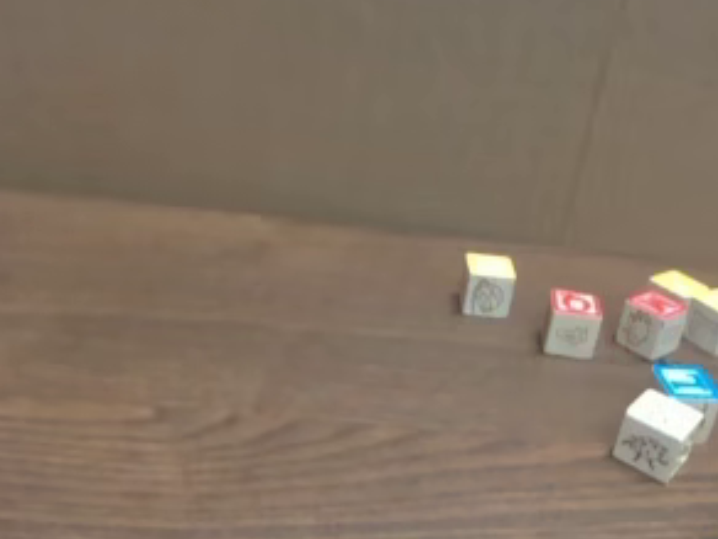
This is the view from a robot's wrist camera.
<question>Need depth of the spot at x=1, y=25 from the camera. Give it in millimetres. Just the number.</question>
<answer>590</answer>
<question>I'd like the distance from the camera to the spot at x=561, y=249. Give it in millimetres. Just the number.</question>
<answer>624</answer>
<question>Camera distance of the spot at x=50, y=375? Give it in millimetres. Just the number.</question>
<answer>412</answer>
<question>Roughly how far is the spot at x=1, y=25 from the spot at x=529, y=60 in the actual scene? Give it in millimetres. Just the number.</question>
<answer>371</answer>
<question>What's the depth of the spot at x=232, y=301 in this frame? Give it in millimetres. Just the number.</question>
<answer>498</answer>
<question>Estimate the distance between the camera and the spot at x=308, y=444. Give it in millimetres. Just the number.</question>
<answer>380</answer>
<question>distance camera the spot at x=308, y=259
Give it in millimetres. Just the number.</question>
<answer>559</answer>
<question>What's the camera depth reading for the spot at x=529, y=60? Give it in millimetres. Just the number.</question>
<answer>574</answer>
